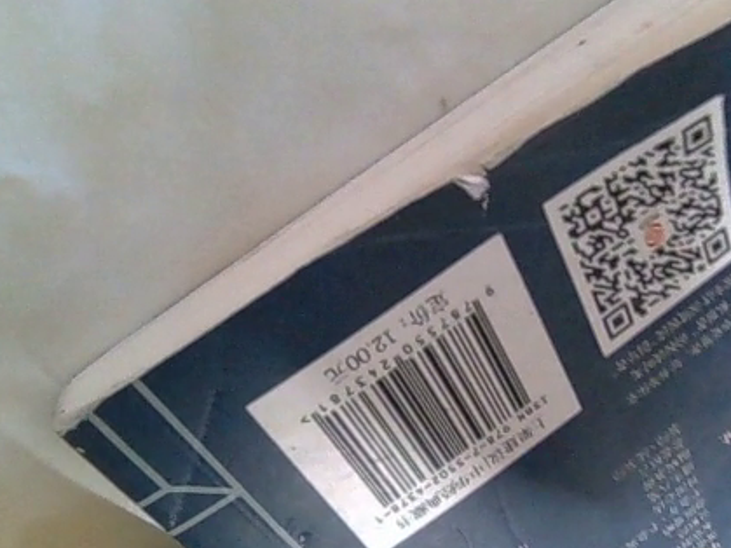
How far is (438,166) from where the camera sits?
0.071 m

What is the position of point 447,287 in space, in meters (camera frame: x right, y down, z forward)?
(0.009, 0.001, 0.075)

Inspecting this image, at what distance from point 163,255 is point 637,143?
52mm

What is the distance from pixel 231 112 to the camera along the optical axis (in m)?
0.066

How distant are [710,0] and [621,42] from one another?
0.43 inches

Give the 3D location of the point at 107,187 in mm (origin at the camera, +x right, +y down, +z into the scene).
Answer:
(-23, -8, 64)

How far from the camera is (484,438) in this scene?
0.085 meters

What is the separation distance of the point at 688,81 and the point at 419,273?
3.7 cm

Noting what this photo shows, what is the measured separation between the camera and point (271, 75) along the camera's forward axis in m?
0.066

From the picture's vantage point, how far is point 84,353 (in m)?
0.068

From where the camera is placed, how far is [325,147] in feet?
0.229

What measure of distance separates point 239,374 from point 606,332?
0.150 feet

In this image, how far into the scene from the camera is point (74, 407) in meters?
0.068

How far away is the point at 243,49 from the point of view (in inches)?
2.54

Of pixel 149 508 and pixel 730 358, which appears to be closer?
pixel 149 508

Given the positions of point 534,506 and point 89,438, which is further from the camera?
point 534,506

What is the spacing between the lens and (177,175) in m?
0.066

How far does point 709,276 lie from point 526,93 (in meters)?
0.037

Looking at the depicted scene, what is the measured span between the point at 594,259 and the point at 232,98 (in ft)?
0.145

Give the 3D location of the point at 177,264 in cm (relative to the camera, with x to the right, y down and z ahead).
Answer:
(-1.8, -0.1, 6.8)

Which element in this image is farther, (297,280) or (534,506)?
(534,506)
